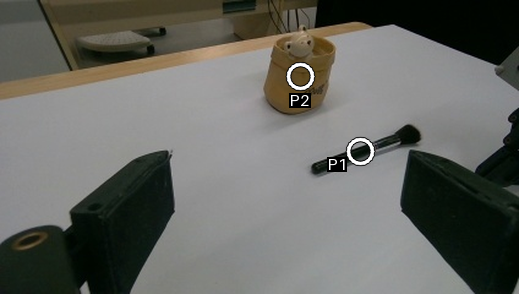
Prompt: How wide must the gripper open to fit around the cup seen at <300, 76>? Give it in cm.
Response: 7.5 centimetres

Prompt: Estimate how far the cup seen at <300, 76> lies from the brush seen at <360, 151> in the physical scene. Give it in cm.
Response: 10.9 centimetres

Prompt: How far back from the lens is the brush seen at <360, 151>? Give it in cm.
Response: 28.7 centimetres

